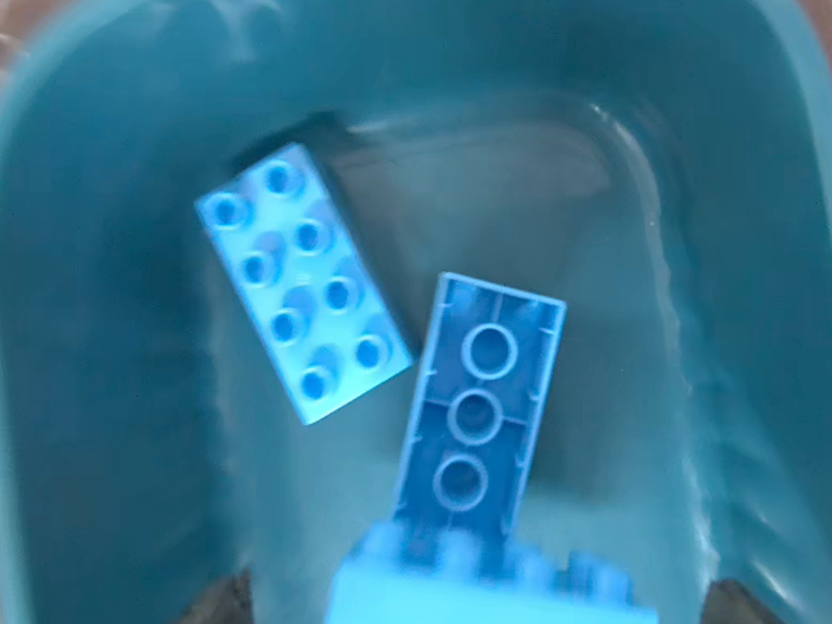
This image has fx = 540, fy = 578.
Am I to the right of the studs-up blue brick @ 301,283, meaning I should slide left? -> yes
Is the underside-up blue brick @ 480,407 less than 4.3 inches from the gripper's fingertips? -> yes
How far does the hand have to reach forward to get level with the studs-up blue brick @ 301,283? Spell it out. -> three inches
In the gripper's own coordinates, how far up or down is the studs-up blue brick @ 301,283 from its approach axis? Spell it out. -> one inch up
